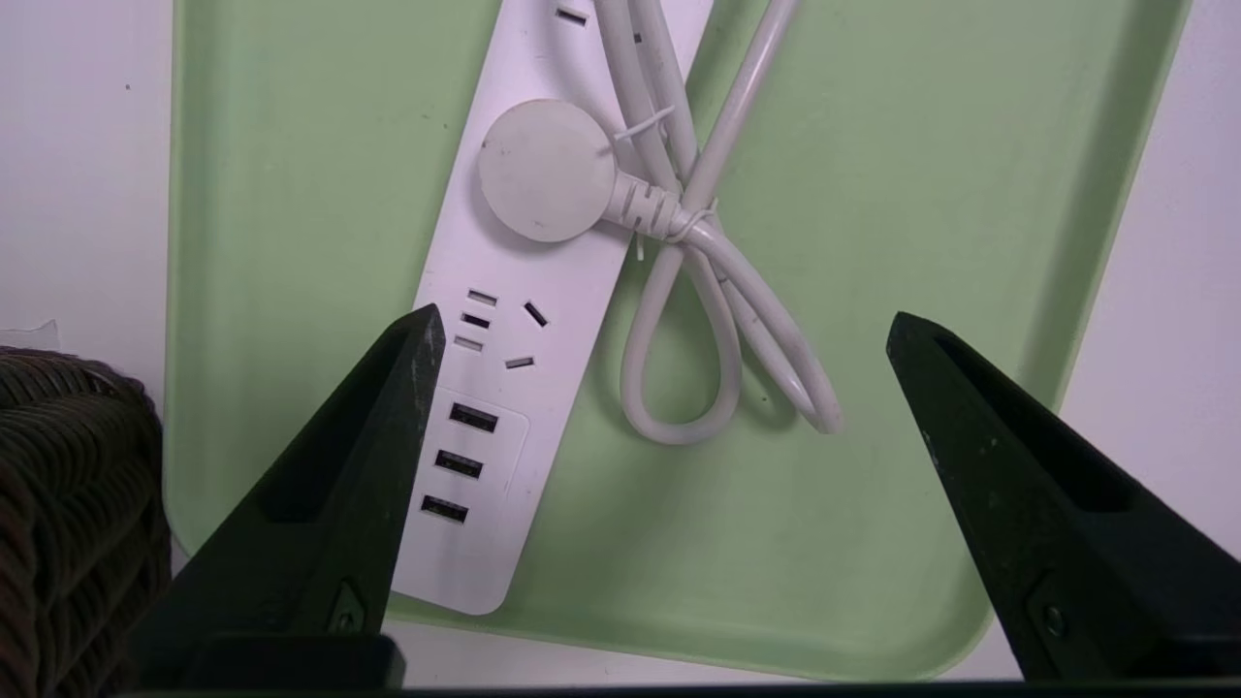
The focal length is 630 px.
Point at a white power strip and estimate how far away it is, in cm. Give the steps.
Location: (519, 292)
Edges: (422, 276), (599, 327)
Apparent span = sqrt((599 - 422)^2 + (327 - 276)^2) = 184 px
Real span: about 5.0 cm
Depth = focal length * real span / apparent span = 630 * 5.0 / 184 = 17.1 cm
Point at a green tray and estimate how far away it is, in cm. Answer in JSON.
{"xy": [756, 551], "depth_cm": 20.8}
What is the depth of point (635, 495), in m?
0.203
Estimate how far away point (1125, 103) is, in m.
0.180
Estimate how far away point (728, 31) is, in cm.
17.7
